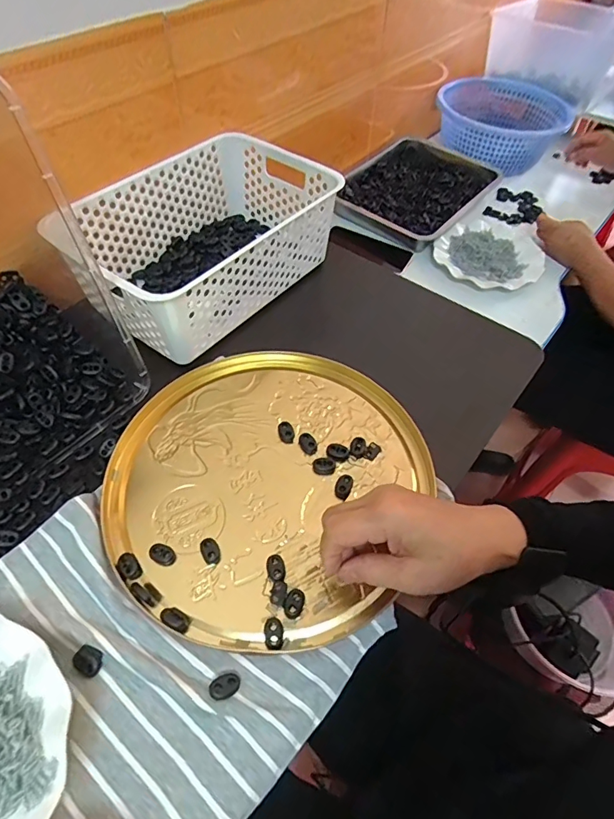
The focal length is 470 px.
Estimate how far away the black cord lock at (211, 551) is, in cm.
39.8
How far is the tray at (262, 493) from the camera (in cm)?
44.1
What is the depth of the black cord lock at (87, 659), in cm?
35.0
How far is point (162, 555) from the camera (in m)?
0.394
